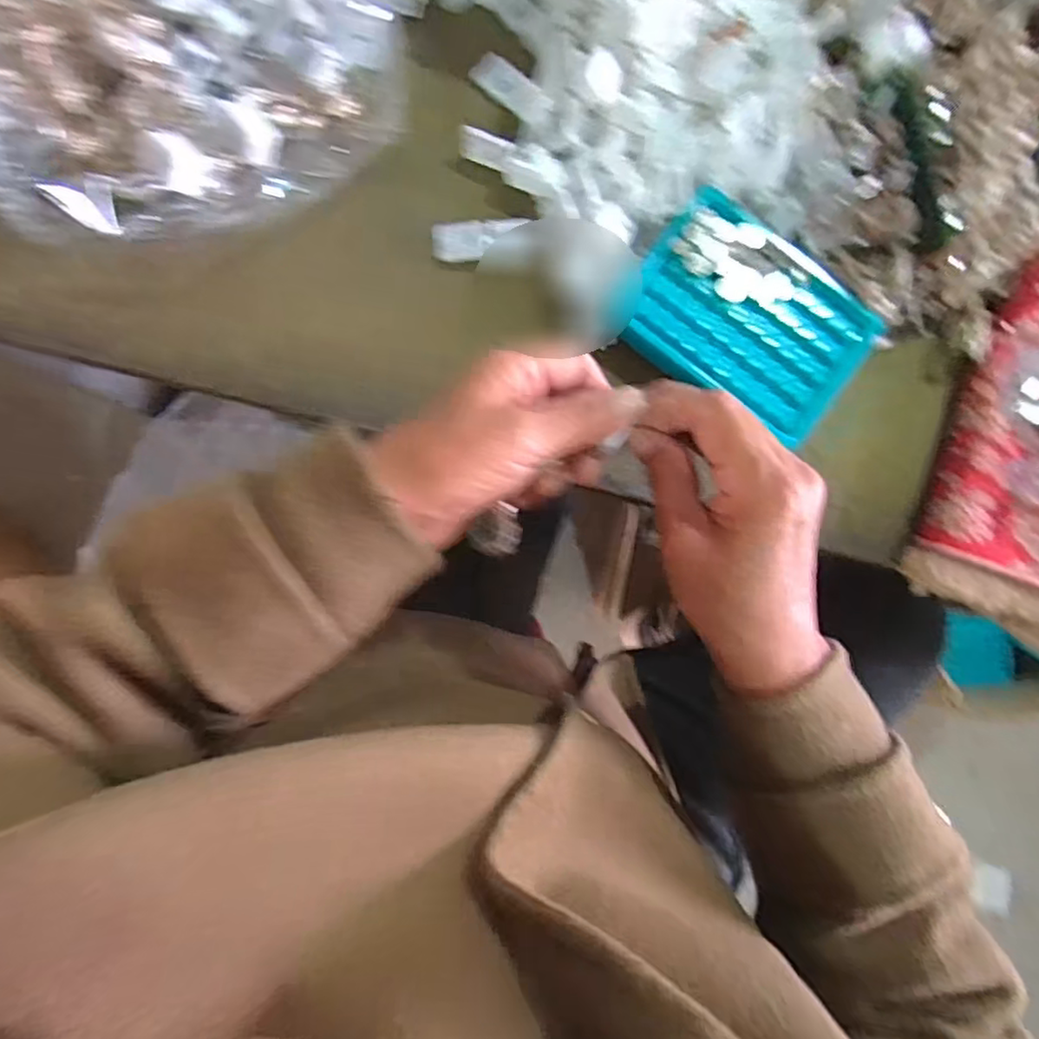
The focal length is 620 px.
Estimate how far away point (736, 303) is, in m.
0.34
